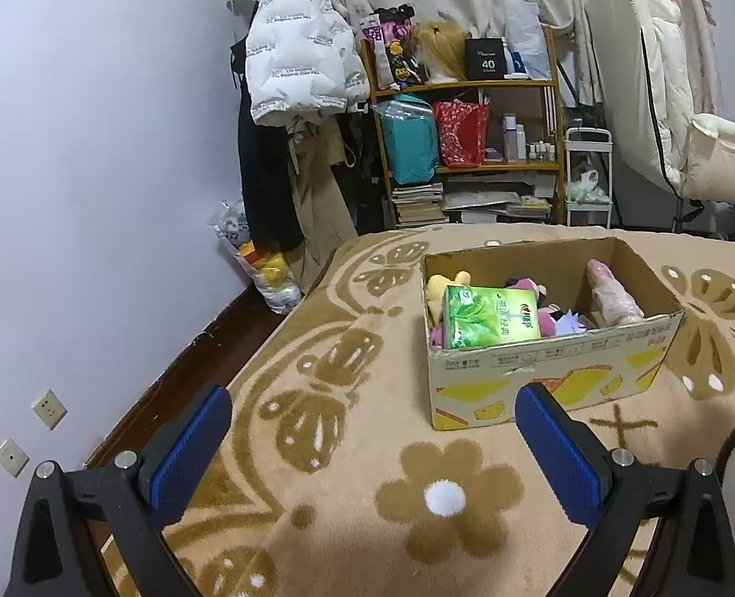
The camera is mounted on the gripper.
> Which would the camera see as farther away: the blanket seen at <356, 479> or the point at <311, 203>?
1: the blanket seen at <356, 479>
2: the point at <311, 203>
2
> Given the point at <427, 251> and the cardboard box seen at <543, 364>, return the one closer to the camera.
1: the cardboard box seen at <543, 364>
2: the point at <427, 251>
1
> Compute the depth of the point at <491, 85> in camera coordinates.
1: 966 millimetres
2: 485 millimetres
1
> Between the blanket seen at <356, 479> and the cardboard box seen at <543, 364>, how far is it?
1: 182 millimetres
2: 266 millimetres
1
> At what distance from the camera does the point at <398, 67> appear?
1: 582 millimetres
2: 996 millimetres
2
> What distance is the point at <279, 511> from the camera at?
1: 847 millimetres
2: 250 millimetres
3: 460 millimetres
2
